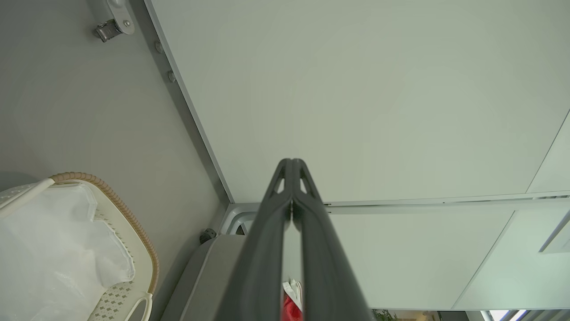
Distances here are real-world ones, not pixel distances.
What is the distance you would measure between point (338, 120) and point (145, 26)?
0.64 metres

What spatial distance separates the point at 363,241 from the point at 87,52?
118.7cm

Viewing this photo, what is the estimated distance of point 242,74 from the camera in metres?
0.63

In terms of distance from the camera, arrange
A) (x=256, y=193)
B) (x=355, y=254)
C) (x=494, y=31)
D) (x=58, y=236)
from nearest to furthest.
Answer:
1. (x=58, y=236)
2. (x=494, y=31)
3. (x=256, y=193)
4. (x=355, y=254)

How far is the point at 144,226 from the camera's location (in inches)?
23.03

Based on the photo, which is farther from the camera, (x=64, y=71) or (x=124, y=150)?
(x=124, y=150)

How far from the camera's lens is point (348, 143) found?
2.405 ft

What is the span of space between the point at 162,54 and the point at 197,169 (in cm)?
41.3

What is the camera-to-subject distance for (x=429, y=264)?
1082 mm

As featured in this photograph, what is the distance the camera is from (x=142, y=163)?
1.942 ft

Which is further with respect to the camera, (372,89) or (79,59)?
(372,89)

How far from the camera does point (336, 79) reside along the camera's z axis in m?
0.61

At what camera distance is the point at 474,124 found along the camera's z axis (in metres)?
0.63

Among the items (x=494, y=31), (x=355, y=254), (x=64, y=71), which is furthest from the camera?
(x=355, y=254)

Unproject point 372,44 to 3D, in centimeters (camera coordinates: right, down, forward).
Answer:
(22.0, -27.7, 54.9)

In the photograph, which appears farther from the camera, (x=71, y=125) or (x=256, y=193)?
(x=256, y=193)

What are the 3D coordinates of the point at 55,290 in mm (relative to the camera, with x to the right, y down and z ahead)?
(-382, 228, 330)

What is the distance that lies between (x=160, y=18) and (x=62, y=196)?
497 millimetres

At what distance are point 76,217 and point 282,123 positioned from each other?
1.783ft

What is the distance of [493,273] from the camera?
1.07 metres

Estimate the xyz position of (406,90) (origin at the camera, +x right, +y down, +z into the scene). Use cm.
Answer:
(33.9, -17.5, 60.4)

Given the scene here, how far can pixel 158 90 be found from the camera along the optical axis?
664 millimetres

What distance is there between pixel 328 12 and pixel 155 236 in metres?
0.76
